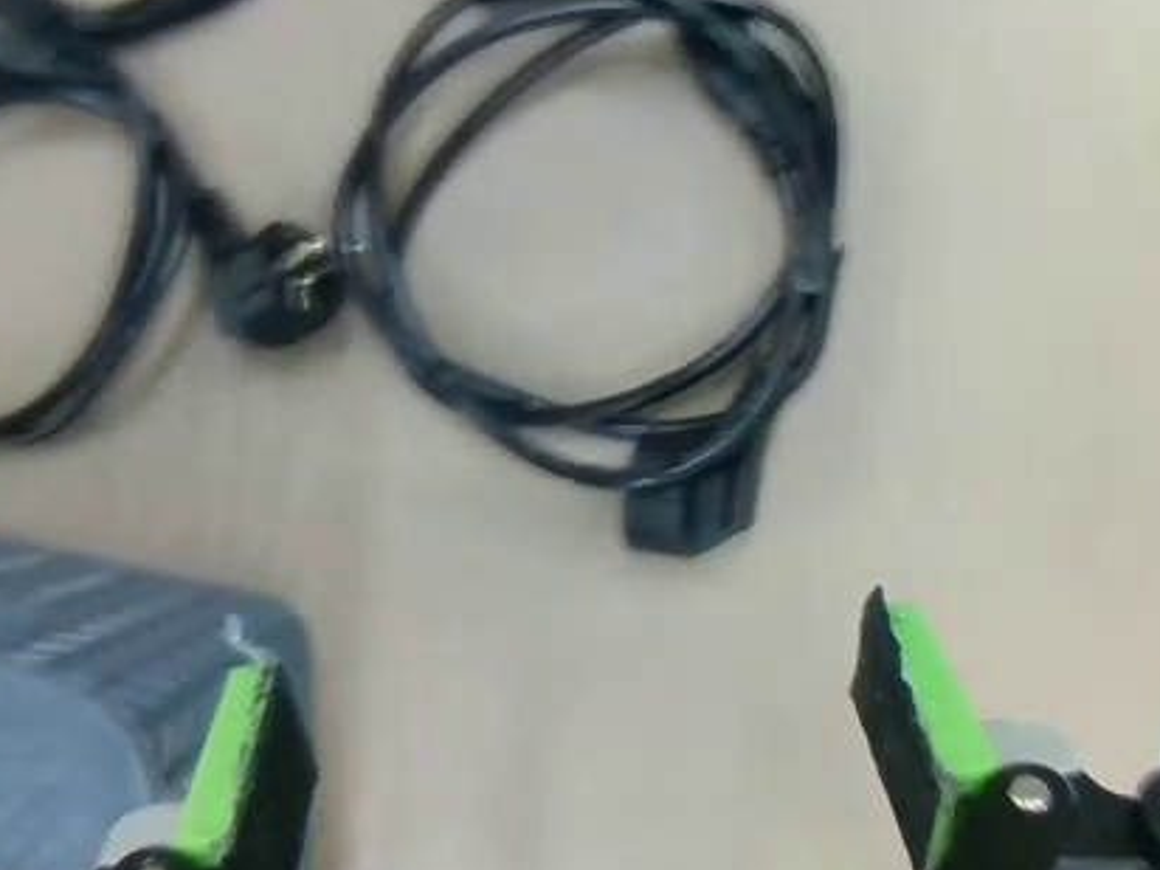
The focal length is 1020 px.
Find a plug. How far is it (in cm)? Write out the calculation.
Position in the image: (280, 288)
Edge pixels: (221, 325), (333, 250)
Size in pixels = sqrt((333 - 221)^2 + (325 - 250)^2) = 135 px
Actual size: about 4.3 cm
Depth = focal length * actual size / size in pixels = 1020 * 4.3 / 135 = 32.5 cm
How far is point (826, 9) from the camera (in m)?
0.307
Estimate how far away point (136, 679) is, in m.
0.238
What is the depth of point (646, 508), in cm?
29.1
